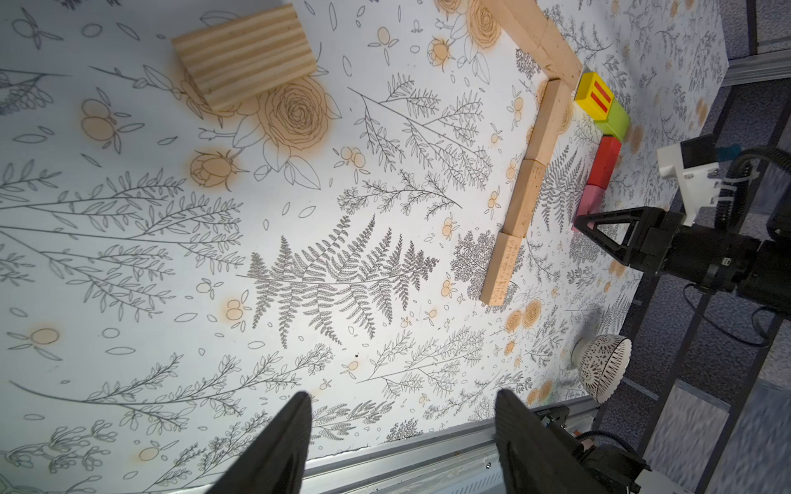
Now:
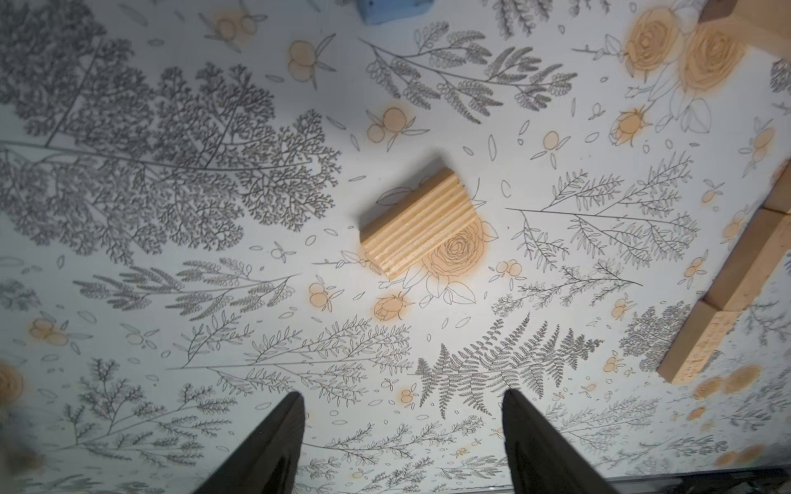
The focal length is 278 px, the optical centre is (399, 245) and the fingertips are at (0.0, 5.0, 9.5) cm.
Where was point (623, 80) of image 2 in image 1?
[433, 10]
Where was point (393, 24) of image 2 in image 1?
out of view
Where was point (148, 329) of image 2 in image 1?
out of view
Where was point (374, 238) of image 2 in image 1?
[189, 43]
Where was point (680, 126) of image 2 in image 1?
[472, 70]
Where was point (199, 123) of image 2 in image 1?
out of view
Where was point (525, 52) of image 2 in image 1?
out of view
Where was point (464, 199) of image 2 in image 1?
[302, 41]
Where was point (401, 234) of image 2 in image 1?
[226, 50]
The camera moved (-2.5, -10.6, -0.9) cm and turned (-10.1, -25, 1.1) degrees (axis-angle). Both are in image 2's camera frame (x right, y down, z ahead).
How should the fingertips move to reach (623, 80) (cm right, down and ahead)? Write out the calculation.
Same point in image 1: (433, 10)
Lens distortion: small
Without the rotation = (433, 10) rotated by (10.1, 25, -1.1) degrees = (591, -154)
Shift in y = -154 - 80 = -234 px
Pixels from centre = -154 - 245 = -399 px
Depth = (focal length · move down - pixels from centre · move ahead) / shift = (278 · (-10.6) - (-399) · (-0.9)) / (-234) = (-2946.8 - 359.1) / (-234) = -3305.9 / (-234) = 14.1 cm
Right of the camera ≈ 11.4 cm
Down from the camera ≈ -7.9 cm
Offset = (right, down, depth) - fingertips = (11.4, -7.9, 14.1) - (0.0, 5.0, 9.5) = (11.4, -12.9, 4.6) cm
Between the fingers? no
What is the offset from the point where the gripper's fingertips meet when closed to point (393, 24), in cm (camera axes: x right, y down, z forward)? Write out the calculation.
Same point in image 1: out of view, so can't triangulate
Estimated depth ≈ 12.3 cm
Right of the camera ≈ -0.3 cm
Down from the camera ≈ -9.2 cm
Offset = (right, down, depth) - fingertips = (-0.3, -9.2, 12.3) - (0.0, 5.0, 9.5) = (-0.3, -14.2, 2.8) cm
Between the fingers? no
